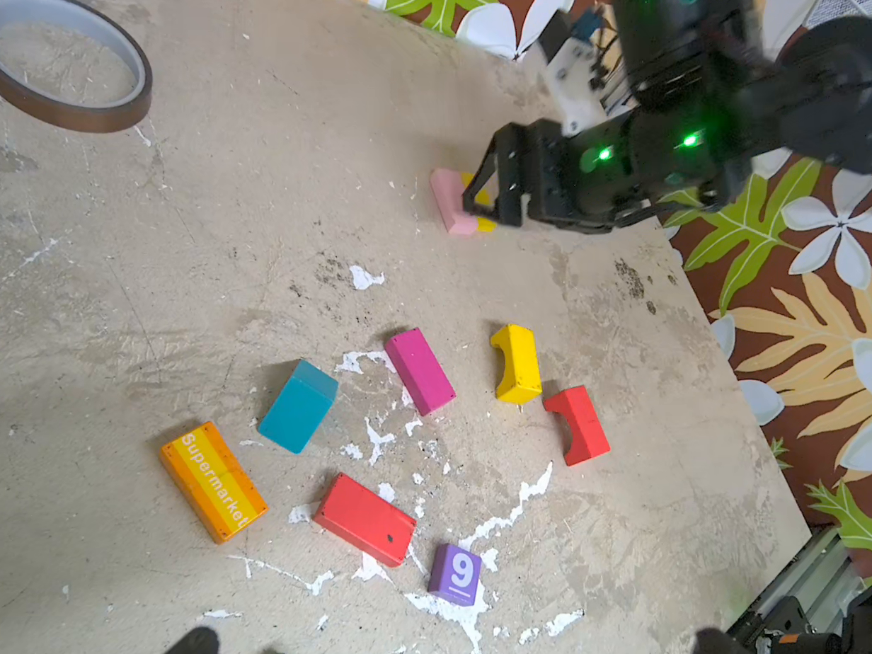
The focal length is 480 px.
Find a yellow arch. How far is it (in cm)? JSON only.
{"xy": [515, 364], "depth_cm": 39.9}
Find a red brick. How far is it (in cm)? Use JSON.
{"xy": [364, 521], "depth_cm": 29.5}
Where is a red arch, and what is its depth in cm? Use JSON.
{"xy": [576, 425], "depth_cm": 41.6}
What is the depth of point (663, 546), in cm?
46.2
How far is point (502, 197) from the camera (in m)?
0.37
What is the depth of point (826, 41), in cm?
22.8
